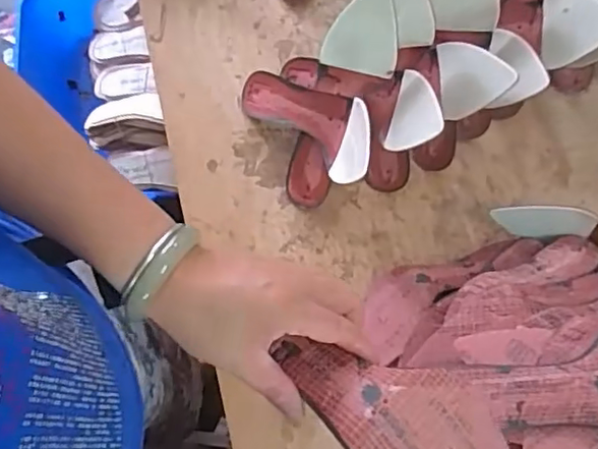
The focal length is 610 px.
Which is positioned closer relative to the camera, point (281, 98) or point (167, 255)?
point (167, 255)

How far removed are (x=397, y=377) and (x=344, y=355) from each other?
0.038m

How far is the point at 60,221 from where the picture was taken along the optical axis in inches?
14.42

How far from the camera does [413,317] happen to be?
0.621 m

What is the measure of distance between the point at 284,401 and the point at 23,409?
6.39 inches

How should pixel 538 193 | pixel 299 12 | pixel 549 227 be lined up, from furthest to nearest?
pixel 299 12
pixel 538 193
pixel 549 227

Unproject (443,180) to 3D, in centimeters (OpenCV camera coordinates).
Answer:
(17.5, -5.2, 73.3)

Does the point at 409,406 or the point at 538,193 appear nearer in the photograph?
the point at 409,406

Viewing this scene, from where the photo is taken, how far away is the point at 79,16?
1581 mm

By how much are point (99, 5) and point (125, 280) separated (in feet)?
4.437

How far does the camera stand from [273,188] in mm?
721

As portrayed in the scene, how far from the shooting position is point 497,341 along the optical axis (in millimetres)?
527

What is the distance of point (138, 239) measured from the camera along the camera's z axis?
36.9cm

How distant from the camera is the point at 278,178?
726 mm

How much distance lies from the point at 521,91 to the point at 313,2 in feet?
1.026

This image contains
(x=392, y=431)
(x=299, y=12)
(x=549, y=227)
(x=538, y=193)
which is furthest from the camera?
(x=299, y=12)

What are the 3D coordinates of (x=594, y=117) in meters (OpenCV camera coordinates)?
(0.372, -0.134, 0.764)

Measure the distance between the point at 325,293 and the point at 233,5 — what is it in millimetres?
550

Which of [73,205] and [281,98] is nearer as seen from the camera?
[73,205]

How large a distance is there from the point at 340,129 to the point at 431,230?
0.526 feet

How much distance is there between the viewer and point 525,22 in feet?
2.376

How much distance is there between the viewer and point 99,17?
5.082ft

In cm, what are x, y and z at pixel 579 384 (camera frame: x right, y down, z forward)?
(21.1, 12.0, 45.3)
